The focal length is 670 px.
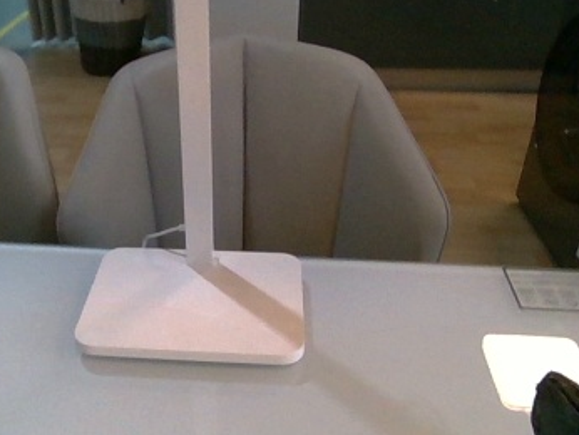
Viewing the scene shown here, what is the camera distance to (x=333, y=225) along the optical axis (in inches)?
37.33

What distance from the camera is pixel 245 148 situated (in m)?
0.951

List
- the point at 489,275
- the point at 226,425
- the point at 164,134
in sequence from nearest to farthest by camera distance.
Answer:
1. the point at 226,425
2. the point at 489,275
3. the point at 164,134

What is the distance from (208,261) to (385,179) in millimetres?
285

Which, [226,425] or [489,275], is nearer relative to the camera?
[226,425]

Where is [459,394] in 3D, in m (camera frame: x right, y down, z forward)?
(0.152, 0.161, 0.623)

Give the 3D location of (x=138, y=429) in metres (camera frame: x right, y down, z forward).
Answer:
(-0.130, 0.182, 0.555)

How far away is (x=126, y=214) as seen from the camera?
0.878 m

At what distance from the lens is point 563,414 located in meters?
0.096

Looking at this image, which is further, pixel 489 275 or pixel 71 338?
pixel 489 275

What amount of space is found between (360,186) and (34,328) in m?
0.464

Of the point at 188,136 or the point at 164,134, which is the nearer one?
the point at 188,136

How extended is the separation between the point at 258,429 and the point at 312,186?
0.437 m

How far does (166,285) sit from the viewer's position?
2.282 feet

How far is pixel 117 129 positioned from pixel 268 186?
22.5 cm

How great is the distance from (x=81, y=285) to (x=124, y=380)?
161 millimetres

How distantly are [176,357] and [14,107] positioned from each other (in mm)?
478

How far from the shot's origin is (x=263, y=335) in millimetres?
640

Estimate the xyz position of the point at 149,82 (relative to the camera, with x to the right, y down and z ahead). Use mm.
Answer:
(-188, -180, 883)

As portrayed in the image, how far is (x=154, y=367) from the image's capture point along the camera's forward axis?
2.039 feet

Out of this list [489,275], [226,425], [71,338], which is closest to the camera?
[226,425]

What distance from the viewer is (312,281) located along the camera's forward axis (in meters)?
0.756

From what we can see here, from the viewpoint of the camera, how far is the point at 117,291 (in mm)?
681
